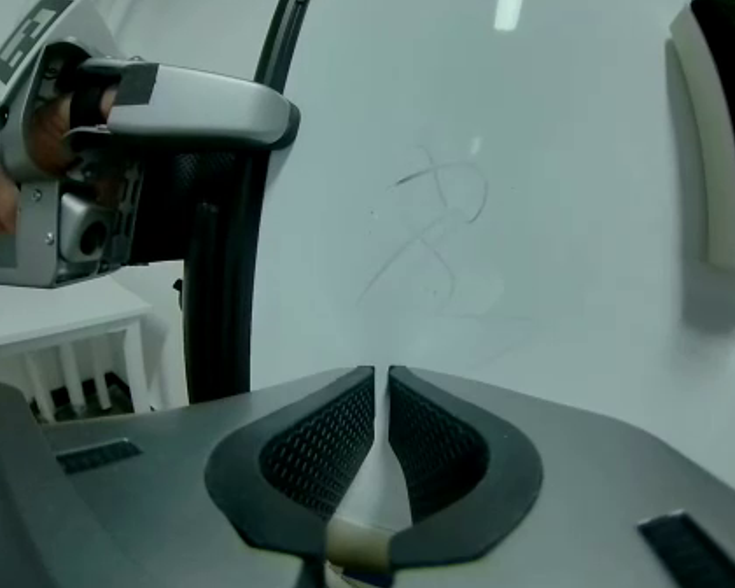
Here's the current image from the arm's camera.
Input: What's the camera depth reading for pixel (433, 172)?
Options: 6.1 inches | 3.9 inches
Output: 3.9 inches
Input: how far away is pixel (518, 361) from the camera in this shot
Options: 8.5 inches | 4.2 inches | 17.1 inches | 34.7 inches
Output: 4.2 inches
Input: Pixel (371, 7) — depth?
Options: 5.0 inches | 7.3 inches | 3.4 inches | 2.4 inches
Output: 3.4 inches
